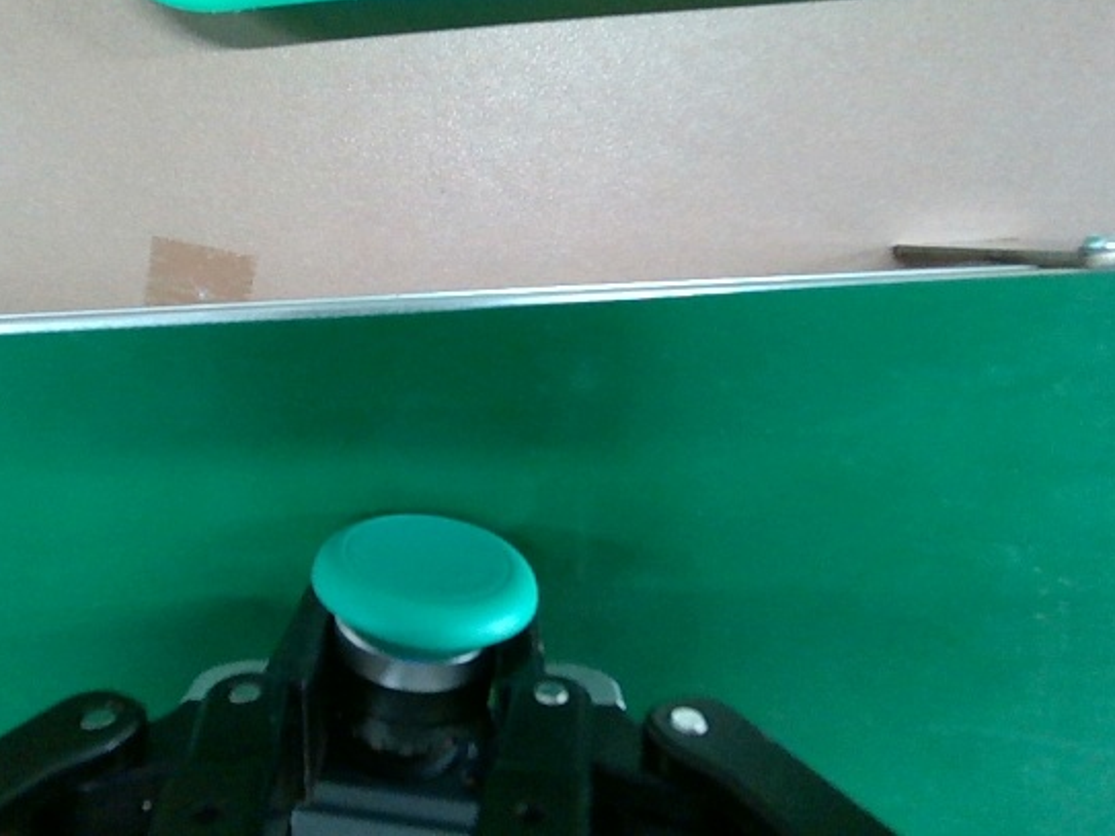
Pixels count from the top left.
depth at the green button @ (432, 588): 0.13 m
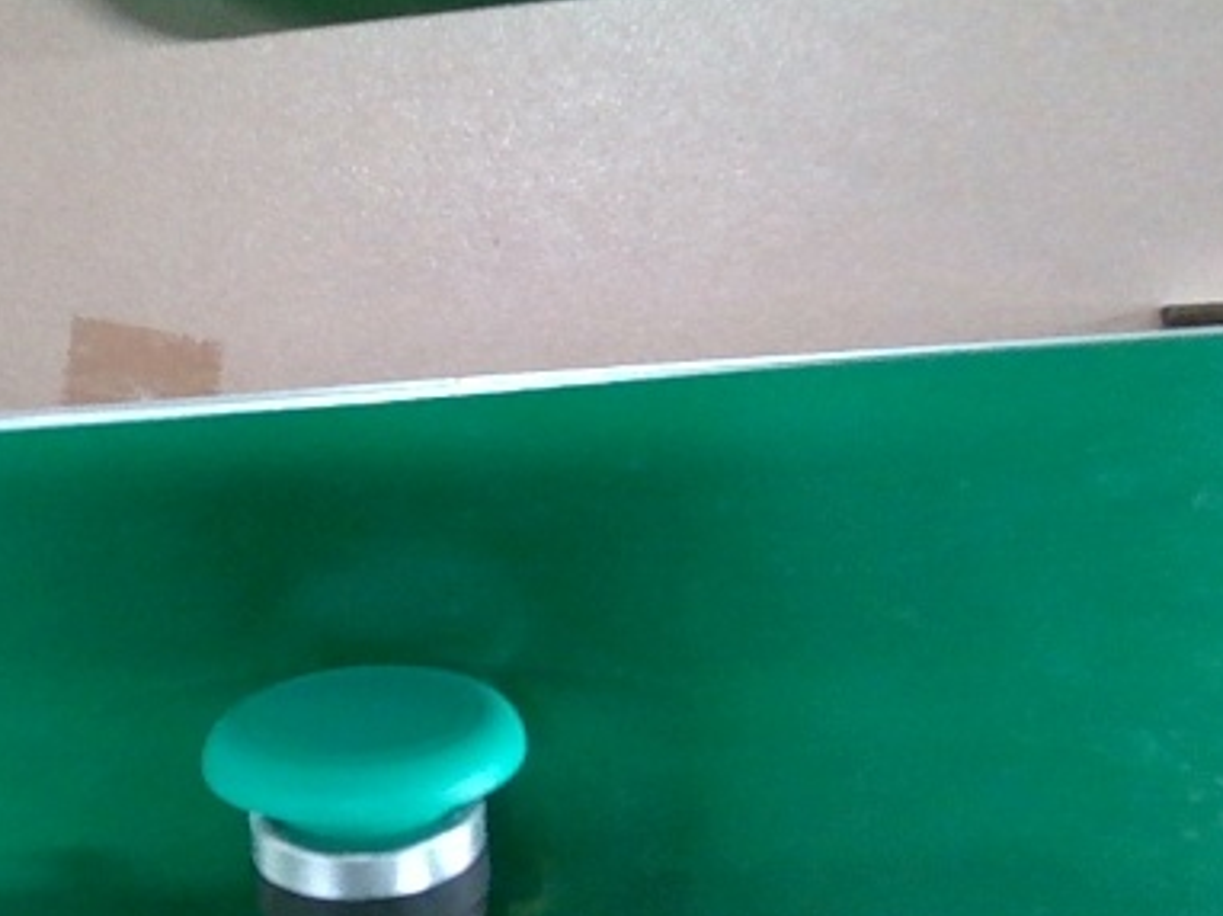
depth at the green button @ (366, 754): 0.15 m
